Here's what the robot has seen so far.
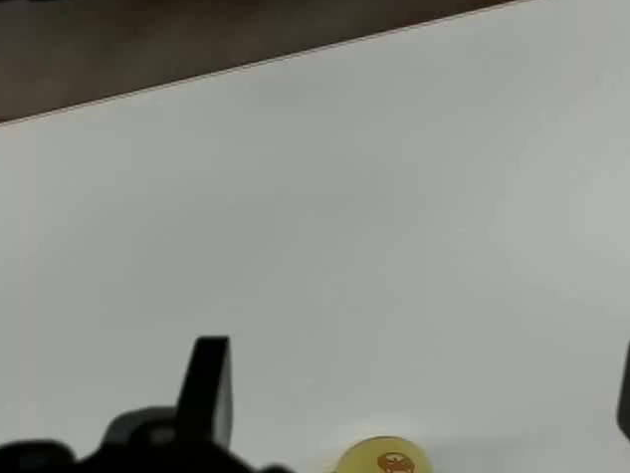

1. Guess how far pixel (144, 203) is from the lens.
about 21.8 inches
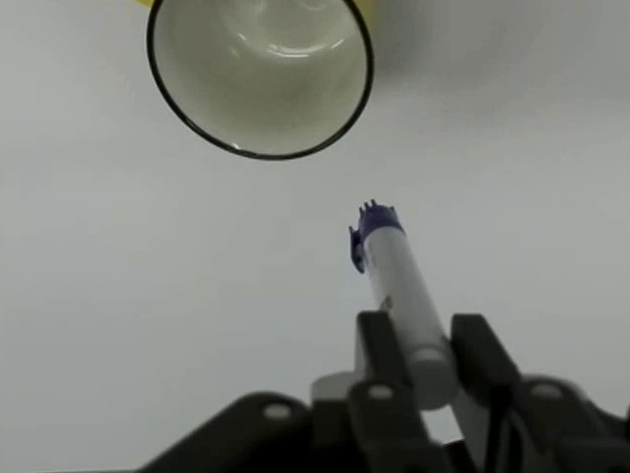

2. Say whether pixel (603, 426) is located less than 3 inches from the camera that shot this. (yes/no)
no
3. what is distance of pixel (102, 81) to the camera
about 17.2 inches
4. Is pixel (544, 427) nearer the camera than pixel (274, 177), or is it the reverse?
pixel (544, 427)
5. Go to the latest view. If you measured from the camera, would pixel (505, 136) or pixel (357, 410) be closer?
pixel (357, 410)
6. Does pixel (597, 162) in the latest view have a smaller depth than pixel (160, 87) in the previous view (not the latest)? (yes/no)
yes
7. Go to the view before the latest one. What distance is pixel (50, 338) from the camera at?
about 22.8 inches
